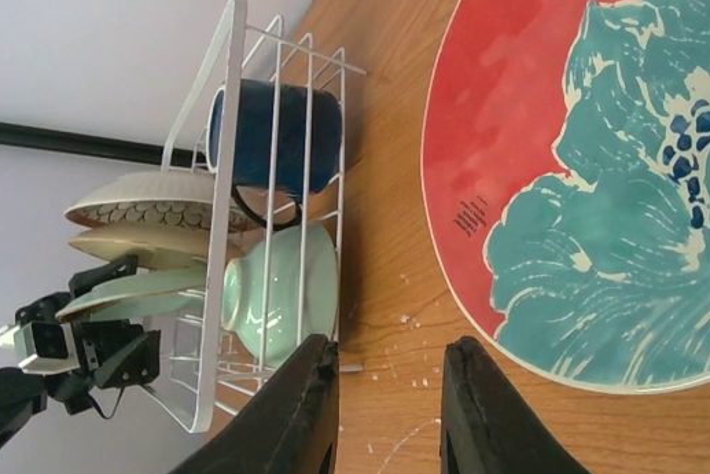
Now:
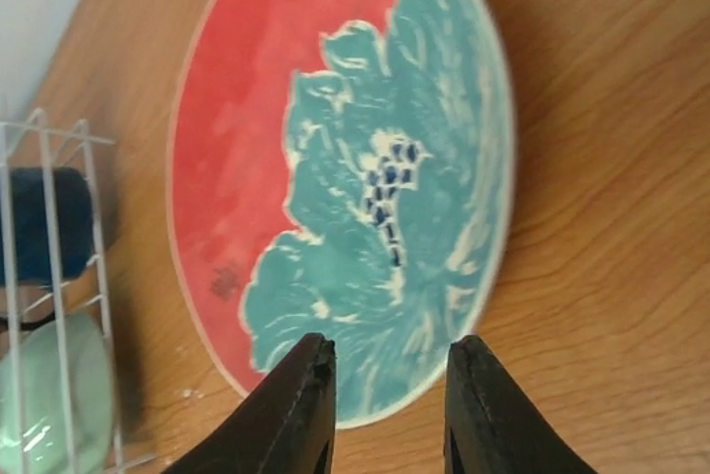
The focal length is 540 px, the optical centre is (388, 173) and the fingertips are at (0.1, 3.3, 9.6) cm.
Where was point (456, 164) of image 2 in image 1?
out of view
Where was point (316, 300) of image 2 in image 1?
[577, 250]
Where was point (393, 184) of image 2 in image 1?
[708, 133]
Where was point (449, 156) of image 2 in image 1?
out of view
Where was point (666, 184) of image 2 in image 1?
out of view
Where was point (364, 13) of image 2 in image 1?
out of view
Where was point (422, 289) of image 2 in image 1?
out of view
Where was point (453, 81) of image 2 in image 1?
out of view
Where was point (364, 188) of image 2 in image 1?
[665, 135]
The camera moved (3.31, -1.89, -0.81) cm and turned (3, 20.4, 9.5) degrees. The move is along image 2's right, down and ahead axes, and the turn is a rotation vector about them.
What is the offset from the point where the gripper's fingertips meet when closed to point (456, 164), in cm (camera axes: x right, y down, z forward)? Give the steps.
Same point in image 1: out of view, so can't triangulate
Estimated depth ≈ 18.2 cm
Right of the camera = (x - centre x) × depth / focal length = (456 - 388) × 18.2 / 540 = 2.3 cm
Down from the camera = (y - centre y) × depth / focal length = (164 - 173) × 18.2 / 540 = -0.3 cm
Offset = (right, down, depth) - fingertips = (2.3, -0.3, 18.2) - (0.1, 3.3, 9.6) = (2.2, -3.6, 8.6) cm
Between the fingers? no
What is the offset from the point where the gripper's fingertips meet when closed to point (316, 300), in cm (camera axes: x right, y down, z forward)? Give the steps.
Same point in image 1: (577, 250)
Lens distortion: small
With the camera's turn undone = (577, 250) rotated by (-3, -20.4, -9.5) degrees = (391, 259)
Disparity in x = 391 - 316 = 75 px
Pixels from centre = 391 - 388 = 3 px
Depth = (focal length × move right - pixels from centre × move ahead) / disparity = (540 × 3.31 - 3 × (-0.81)) / 75 = (1787.4 - (-2.43)) / 75 = 1789.83 / 75 = 23.9 cm
Right of the camera = (x - centre x) × depth / focal length = (316 - 388) × 23.9 / 540 = -3.2 cm
Down from the camera = (y - centre y) × depth / focal length = (300 - 173) × 23.9 / 540 = 5.6 cm
Offset = (right, down, depth) - fingertips = (-3.2, 5.6, 23.9) - (0.1, 3.3, 9.6) = (-3.3, 2.3, 14.3) cm
Between the fingers? no
